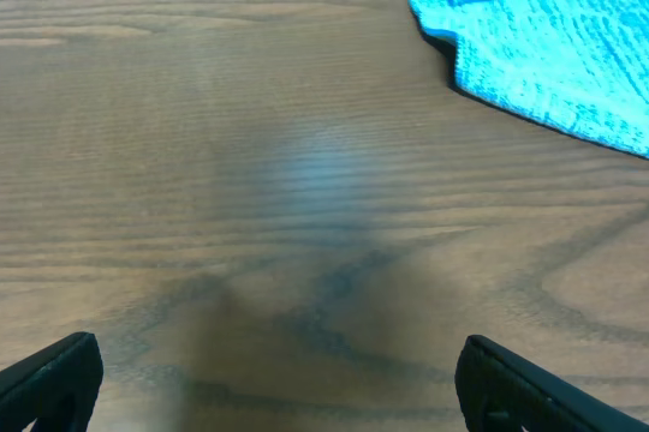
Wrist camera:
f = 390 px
### Tell me which way, left or right, the TCP should go for the cloth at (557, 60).
(A) left
(B) right
(B) right

### vertical gripper-frame offset to the cloth?
(A) down: 5.2 centimeters
(B) up: 5.2 centimeters
(B) up: 5.2 centimeters

### what is distance of the cloth to the camera
(A) 99.5 centimeters
(B) 26.0 centimeters
(C) 50.8 centimeters
(B) 26.0 centimeters

